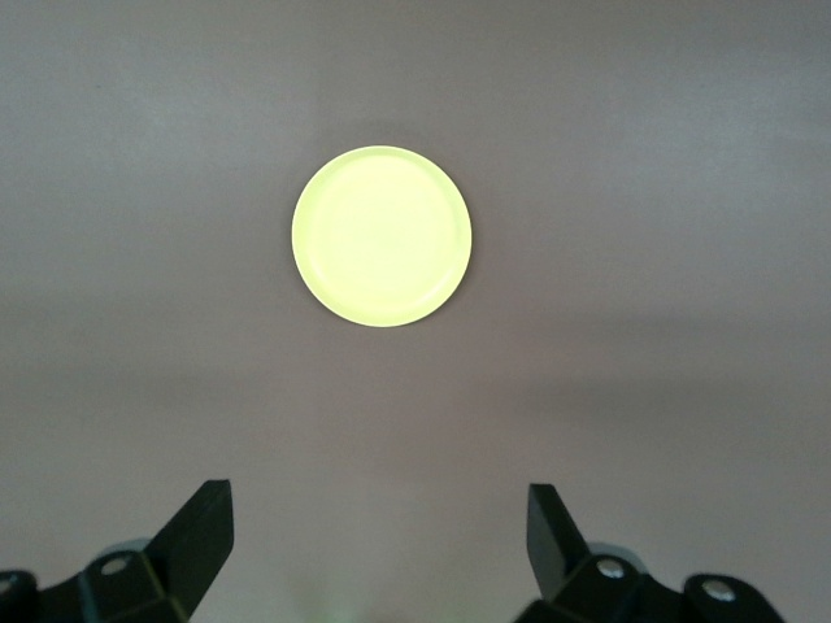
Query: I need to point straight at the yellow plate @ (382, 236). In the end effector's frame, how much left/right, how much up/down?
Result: 2.4 cm left, then 9.7 cm up
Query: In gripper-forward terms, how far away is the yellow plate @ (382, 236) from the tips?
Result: 37.3 cm
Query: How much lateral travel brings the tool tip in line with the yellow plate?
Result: 2.4 cm left
